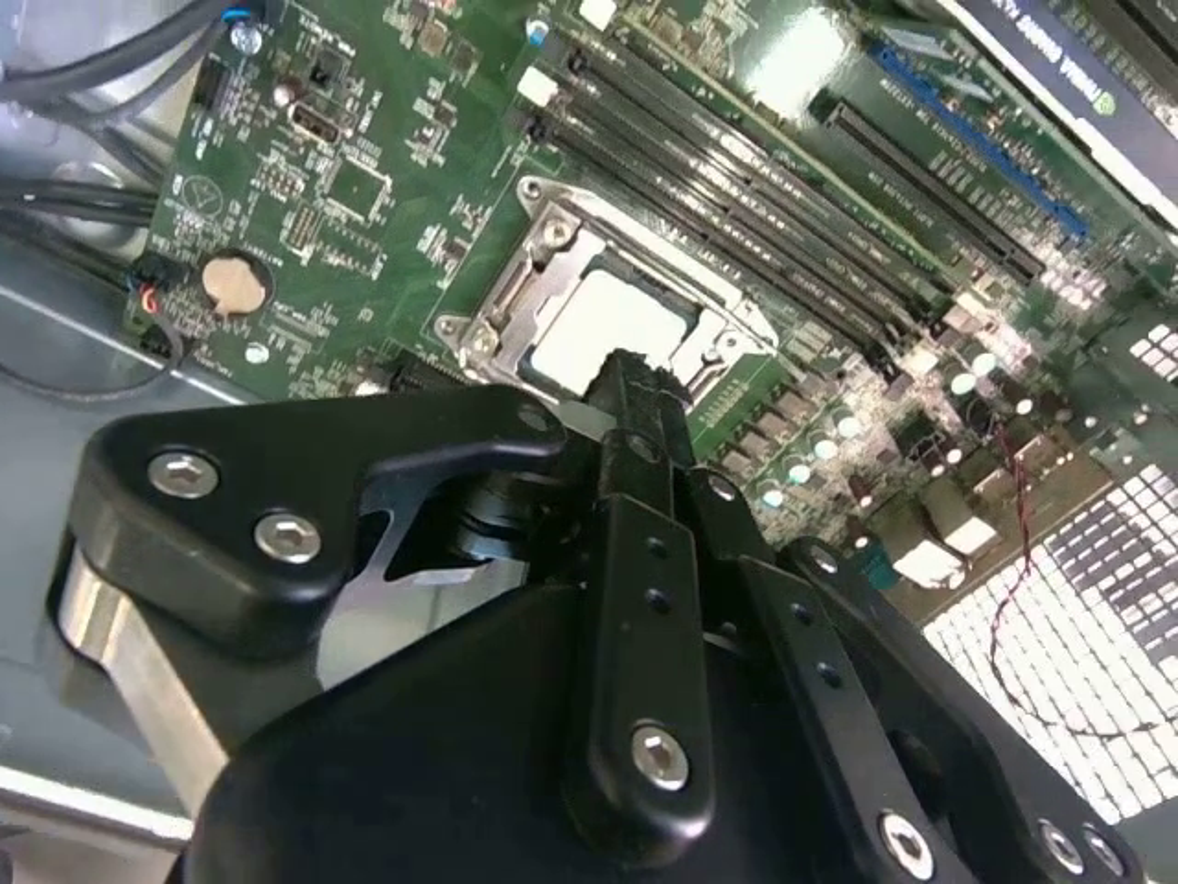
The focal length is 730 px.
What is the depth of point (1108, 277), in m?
0.24
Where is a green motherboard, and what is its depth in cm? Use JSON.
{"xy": [803, 201], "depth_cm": 22.3}
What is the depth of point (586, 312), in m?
0.24
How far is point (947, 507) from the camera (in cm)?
27.5
